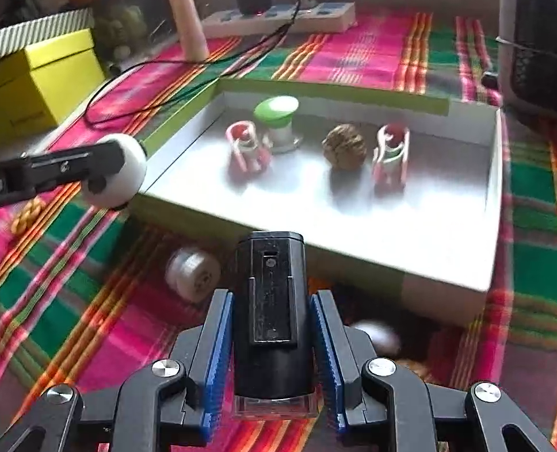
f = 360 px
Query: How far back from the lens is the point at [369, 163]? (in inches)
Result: approximately 9.4 inches
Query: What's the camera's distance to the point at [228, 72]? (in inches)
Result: approximately 15.5 inches
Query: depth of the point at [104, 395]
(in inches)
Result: approximately 2.8 inches
